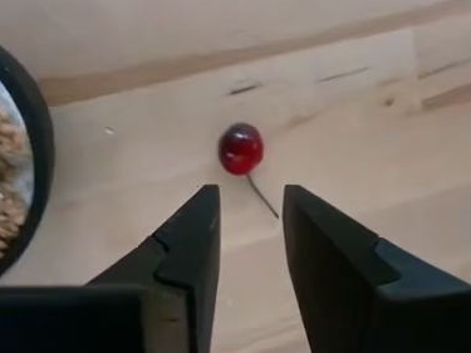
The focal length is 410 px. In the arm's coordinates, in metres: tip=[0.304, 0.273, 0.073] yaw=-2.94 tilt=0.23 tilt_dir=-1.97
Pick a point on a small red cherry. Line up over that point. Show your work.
Small red cherry: at (239, 148)
Going straight down, the gripper lands at: (222, 151)
Offset right in the picture ≈ 0.007 m
Offset up in the picture ≈ 0.003 m
Picture right, in the arm's axes = (cos(yaw), sin(yaw)) = (cos(-2.94), sin(-2.94)) = (-0.980, -0.200)
Picture up, in the arm's axes = (-sin(yaw), cos(yaw)) = (0.200, -0.980)
Move = offset right × picture right + offset up × picture up = 0.007 × (-0.980, -0.200) + 0.003 × (0.200, -0.980) = (-0.006, -0.004) m
Goal = tip + move = (0.304, 0.273) + (-0.006, -0.004) = (0.298, 0.269) m
Distance to move = √((-0.006)² + (-0.004)²) = 0.007 m
Already lined up (within 0.02 m)? 0.007 < 0.02, so yes
